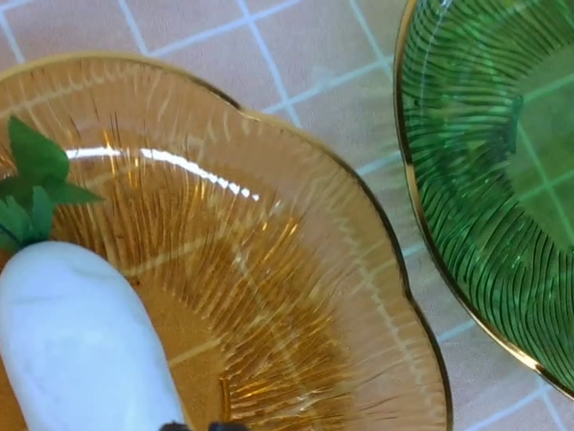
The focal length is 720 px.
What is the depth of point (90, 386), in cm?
22.6
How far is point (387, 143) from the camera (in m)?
0.321
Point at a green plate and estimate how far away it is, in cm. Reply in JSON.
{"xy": [545, 97], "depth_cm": 33.7}
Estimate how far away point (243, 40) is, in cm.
31.4
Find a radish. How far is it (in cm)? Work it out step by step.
Position in the image: (82, 355)
Endpoints: (0, 352), (139, 298)
Apparent size = √((139 − 0)² + (352 − 298)²) = 149 px
Actual size ≈ 4.9 cm
Distance from the camera = focal length × actual size / apparent size = 720 × 4.9 / 149 = 23.7 cm
